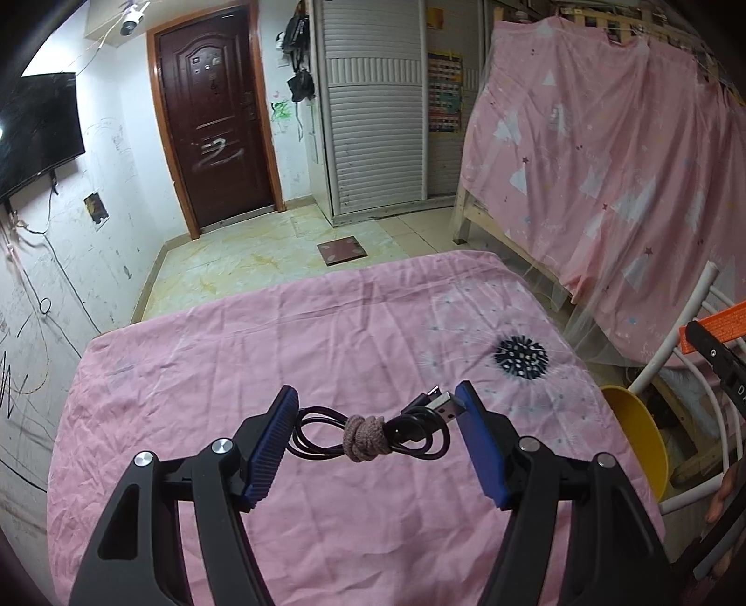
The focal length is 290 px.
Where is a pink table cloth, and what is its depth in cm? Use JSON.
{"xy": [280, 336], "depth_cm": 25.7}
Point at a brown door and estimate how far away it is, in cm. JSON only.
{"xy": [215, 117], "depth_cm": 163.1}
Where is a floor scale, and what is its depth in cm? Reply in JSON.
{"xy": [343, 250], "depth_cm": 179.4}
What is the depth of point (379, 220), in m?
2.09
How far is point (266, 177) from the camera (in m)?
2.17
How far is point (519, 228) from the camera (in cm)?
125.6
